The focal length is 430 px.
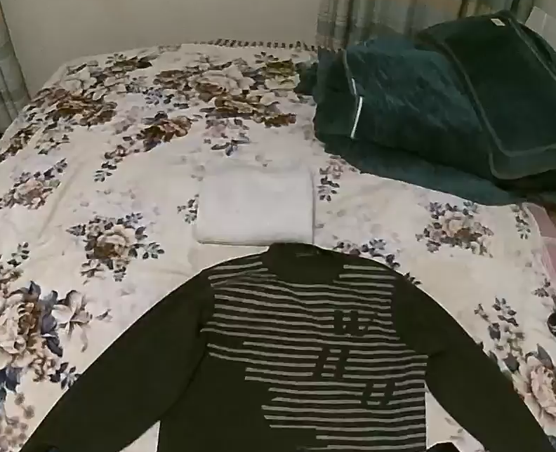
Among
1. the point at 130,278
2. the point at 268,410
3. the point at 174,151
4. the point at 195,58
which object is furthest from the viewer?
the point at 195,58

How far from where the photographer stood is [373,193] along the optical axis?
1091 millimetres

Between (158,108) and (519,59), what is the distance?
1.13m

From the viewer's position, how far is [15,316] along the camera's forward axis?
2.561 ft

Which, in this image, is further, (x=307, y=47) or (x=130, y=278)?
(x=307, y=47)

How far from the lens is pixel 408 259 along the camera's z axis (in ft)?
3.16

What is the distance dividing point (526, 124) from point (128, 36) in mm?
1691

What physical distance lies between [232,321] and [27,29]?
76.44 inches

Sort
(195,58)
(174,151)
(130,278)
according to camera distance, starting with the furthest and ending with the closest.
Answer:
(195,58), (174,151), (130,278)

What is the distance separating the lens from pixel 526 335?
0.85 metres

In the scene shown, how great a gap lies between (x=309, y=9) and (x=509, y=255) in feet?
4.27

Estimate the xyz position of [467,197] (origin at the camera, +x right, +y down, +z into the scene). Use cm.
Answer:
(51.7, -9.8, 111.0)

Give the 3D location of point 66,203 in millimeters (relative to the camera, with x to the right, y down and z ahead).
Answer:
(-533, -76, 1011)

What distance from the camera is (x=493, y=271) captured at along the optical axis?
96.3 cm

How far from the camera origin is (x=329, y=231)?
993mm

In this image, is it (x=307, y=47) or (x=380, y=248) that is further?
(x=307, y=47)

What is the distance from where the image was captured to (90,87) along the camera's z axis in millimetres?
1425

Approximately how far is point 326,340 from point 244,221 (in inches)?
12.63

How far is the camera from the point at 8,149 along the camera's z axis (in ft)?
3.94

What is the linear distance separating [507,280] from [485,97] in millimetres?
513

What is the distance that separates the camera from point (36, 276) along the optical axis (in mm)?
852

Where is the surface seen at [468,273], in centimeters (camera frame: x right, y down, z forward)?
(45.3, 9.4, 95.2)

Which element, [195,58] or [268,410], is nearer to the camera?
[268,410]
